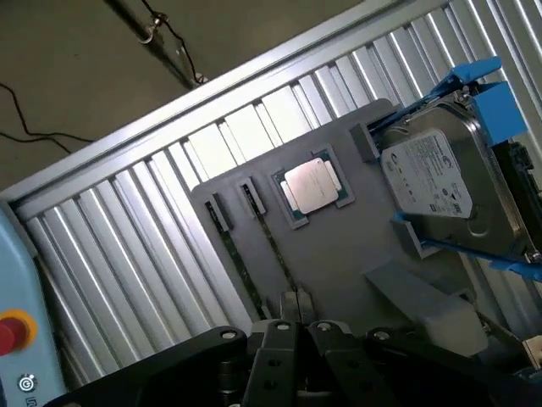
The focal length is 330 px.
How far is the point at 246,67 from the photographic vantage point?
316 mm

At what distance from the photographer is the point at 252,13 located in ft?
3.704

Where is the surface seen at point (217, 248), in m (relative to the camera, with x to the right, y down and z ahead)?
(-0.051, 0.039, 0.322)

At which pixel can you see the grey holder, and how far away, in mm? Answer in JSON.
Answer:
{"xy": [356, 254], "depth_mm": 314}

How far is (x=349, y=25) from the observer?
314mm

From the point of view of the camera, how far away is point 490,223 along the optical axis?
185 mm

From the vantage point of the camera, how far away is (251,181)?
307 mm

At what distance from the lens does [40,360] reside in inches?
11.63

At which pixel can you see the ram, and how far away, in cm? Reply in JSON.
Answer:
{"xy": [269, 246], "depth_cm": 31.5}

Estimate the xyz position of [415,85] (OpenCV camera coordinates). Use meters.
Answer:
(0.139, -0.117, 0.317)

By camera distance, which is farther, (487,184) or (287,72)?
(287,72)

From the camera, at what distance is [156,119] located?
1.043ft

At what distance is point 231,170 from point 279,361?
243 millimetres

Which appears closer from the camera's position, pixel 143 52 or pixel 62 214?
pixel 62 214

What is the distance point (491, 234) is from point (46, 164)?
4.301 feet

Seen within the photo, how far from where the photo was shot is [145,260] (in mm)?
327

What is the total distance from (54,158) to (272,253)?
3.678 ft

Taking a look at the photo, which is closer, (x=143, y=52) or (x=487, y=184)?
(x=487, y=184)

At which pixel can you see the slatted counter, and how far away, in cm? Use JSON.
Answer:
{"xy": [127, 254], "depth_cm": 32.7}

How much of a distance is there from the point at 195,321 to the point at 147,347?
0.180 ft
